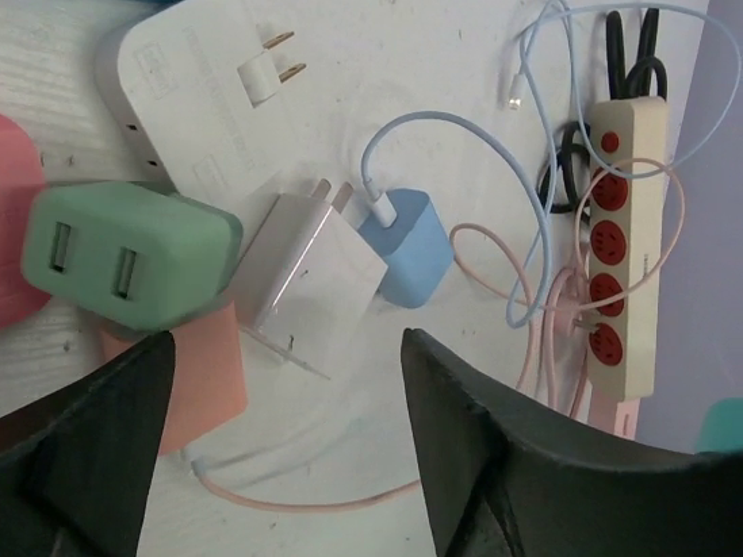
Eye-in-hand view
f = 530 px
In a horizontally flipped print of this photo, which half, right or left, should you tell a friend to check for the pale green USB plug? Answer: right
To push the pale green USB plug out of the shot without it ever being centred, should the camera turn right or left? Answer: right
